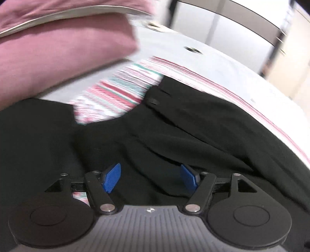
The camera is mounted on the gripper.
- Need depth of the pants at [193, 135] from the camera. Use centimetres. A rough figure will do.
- 28 centimetres.
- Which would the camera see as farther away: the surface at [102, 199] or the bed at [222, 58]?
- The bed at [222, 58].
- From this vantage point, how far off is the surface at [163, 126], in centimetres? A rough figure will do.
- 29 centimetres.
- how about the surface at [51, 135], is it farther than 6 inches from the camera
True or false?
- True.
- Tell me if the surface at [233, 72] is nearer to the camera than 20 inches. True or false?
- False.
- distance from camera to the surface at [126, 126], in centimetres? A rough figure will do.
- 27 centimetres.
